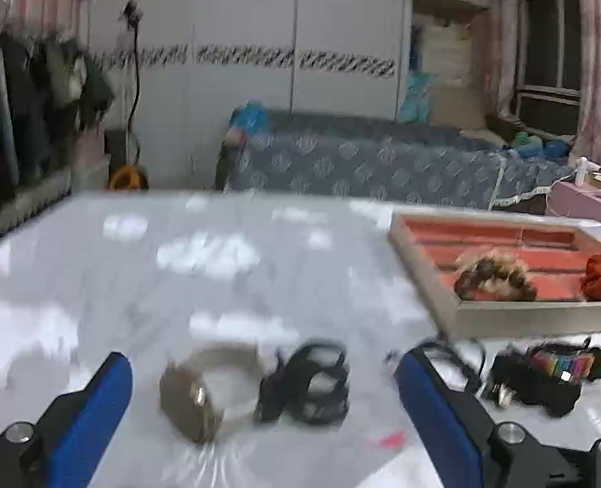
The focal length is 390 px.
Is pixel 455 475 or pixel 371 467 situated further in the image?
pixel 371 467

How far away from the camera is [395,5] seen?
3143 mm

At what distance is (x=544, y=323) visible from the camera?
0.29 meters

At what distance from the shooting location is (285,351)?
27.4 cm

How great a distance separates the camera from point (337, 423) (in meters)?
0.21

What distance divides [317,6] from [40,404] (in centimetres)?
371.2

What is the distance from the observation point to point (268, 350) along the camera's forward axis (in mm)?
274

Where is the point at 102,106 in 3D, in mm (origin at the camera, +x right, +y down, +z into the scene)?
(-1291, -922, 2215)

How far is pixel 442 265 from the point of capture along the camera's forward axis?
1.417 feet

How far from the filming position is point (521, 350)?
0.934 ft

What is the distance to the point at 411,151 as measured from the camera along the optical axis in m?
1.65

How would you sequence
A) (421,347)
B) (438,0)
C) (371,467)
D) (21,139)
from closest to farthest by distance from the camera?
1. (371,467)
2. (421,347)
3. (21,139)
4. (438,0)

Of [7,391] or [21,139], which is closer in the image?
[7,391]

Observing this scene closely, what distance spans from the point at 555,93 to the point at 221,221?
3.44 m

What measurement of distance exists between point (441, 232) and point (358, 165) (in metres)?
1.18

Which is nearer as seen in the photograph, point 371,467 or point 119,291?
point 371,467

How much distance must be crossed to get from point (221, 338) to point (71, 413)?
211 millimetres

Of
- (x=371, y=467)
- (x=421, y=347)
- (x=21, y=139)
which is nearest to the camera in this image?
(x=371, y=467)

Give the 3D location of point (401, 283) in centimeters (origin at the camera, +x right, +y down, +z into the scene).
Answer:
(10.5, 4.0, 39.1)

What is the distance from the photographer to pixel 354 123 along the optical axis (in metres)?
3.32

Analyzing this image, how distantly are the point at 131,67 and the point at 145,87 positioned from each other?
0.24 meters

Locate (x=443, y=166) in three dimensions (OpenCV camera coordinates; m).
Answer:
(0.665, -0.353, 1.694)

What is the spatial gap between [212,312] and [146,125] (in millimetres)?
3478
